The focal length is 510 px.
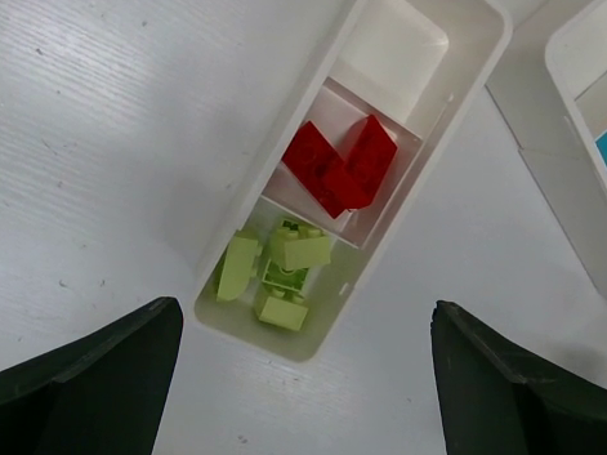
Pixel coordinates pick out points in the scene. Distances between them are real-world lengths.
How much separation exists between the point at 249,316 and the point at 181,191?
99 mm

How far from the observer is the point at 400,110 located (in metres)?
0.374

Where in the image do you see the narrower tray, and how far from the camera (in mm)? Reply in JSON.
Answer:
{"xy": [476, 21], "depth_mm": 334}

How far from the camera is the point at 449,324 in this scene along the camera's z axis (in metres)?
0.121

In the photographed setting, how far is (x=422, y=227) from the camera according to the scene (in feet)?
1.335

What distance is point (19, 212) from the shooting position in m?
0.332

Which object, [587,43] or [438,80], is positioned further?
[587,43]

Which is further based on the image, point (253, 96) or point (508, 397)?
point (253, 96)

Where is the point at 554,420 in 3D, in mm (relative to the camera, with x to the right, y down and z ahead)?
(32, 25, 62)

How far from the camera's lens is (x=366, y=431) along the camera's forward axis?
1.452ft

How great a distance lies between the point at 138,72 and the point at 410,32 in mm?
188

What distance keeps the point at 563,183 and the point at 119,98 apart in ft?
1.065

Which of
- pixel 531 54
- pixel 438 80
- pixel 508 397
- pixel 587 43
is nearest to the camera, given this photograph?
pixel 508 397

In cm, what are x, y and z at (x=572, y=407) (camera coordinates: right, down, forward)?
(3.8, 2.5, 6.8)

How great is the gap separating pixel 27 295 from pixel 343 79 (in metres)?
0.262

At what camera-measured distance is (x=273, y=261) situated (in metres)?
0.348

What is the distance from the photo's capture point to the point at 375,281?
40.8 cm

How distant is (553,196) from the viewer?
41.3 cm
